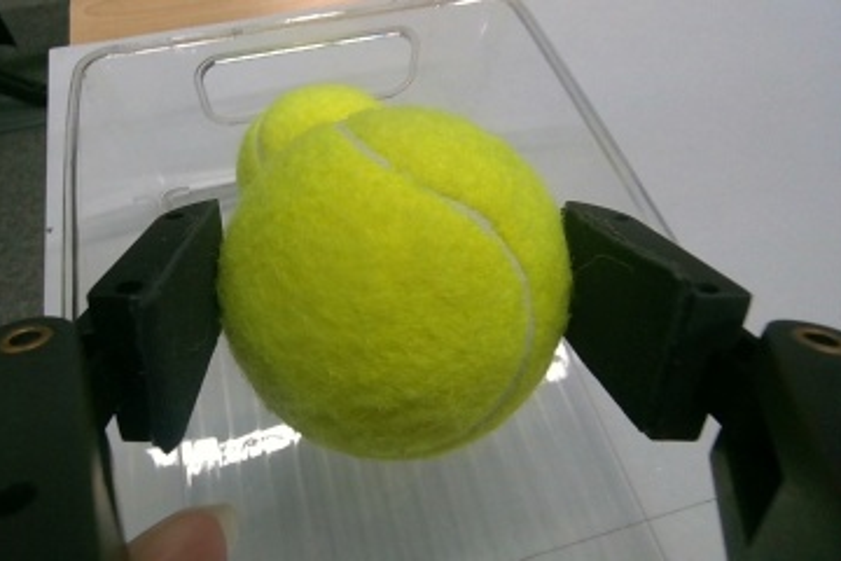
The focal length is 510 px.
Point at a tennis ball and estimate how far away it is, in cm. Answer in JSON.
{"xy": [393, 281], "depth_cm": 8.0}
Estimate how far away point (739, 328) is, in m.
0.075
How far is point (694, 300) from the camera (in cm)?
7.4
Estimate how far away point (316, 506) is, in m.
0.169
